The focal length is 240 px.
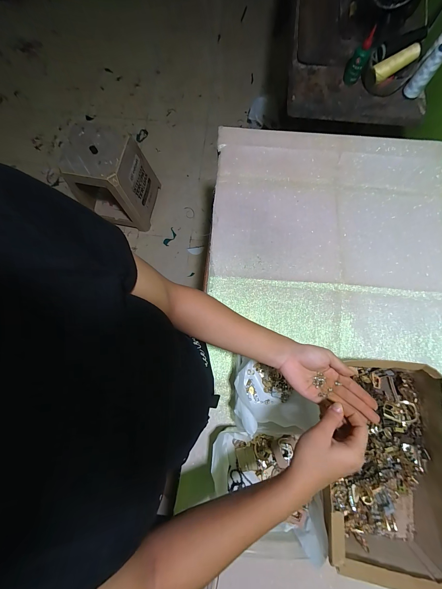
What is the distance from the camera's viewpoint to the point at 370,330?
0.55 meters

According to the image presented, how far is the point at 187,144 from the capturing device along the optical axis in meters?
1.58

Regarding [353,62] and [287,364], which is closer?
[287,364]

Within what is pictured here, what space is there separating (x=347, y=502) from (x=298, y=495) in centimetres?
28.3

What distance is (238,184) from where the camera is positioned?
2.106ft

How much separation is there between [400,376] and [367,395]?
240 mm

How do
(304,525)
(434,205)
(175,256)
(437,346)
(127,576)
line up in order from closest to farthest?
(127,576) < (304,525) < (437,346) < (434,205) < (175,256)

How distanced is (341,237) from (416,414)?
414mm

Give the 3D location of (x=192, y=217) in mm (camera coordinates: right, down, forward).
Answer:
(-173, -470, 1446)

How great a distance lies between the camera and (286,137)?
2.164 feet

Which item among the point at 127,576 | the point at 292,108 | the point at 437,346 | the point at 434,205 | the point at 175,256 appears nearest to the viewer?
the point at 127,576

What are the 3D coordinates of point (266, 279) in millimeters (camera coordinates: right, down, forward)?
(112, -38, 586)

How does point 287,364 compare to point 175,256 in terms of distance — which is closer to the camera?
point 287,364

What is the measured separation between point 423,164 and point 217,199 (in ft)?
1.85

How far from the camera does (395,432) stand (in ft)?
1.51

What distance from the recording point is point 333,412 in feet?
1.01

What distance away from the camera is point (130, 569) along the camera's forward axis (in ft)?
0.79

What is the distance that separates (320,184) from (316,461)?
2.056 feet

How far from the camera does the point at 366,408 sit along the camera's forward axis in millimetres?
339

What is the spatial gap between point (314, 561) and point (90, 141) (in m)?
1.53

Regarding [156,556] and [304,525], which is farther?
[304,525]

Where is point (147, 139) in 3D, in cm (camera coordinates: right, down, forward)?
(-50.2, -106.0, 162.0)

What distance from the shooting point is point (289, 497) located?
0.28 metres
